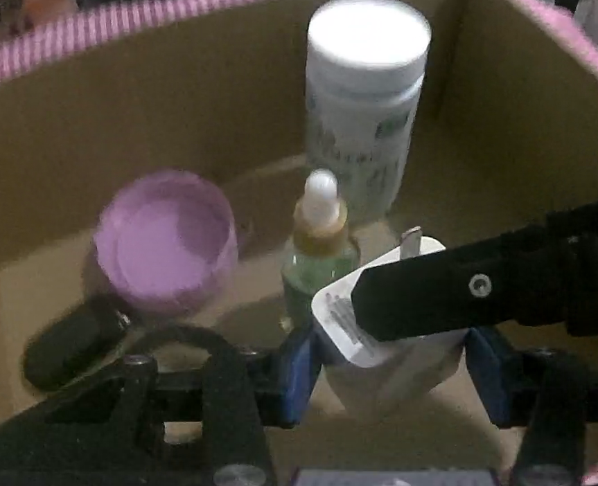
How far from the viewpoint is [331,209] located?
18.1 cm

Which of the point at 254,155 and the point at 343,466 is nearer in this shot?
the point at 343,466

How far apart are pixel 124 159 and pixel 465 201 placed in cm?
19.2

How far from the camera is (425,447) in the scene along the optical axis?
0.707ft

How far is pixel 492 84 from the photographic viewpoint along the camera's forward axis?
26.1 centimetres

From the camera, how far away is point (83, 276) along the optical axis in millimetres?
270

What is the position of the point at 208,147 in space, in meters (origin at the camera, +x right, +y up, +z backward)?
(-0.050, 0.051, -0.277)

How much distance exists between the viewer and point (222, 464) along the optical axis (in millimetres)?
68

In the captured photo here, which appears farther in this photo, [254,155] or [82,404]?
[254,155]

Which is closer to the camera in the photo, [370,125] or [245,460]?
[245,460]

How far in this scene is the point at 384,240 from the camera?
27.8 centimetres

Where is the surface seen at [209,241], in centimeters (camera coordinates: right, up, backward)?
(-4.7, 0.0, -26.9)

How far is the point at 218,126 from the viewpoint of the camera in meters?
0.269

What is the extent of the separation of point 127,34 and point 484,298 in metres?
0.189

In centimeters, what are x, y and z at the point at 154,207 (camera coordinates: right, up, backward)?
(-8.0, 1.8, -27.6)

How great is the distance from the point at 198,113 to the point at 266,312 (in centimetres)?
10.5

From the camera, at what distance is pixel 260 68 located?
249mm

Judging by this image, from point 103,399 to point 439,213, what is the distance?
232 millimetres

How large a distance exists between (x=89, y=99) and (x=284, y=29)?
0.325ft

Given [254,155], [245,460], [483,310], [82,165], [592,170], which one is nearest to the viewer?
[245,460]

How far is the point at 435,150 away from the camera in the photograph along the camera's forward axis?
1.023ft

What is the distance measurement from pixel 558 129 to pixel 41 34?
0.386 metres

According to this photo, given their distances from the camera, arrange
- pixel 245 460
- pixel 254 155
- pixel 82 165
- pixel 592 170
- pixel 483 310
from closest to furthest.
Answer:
pixel 245 460 < pixel 483 310 < pixel 592 170 < pixel 82 165 < pixel 254 155
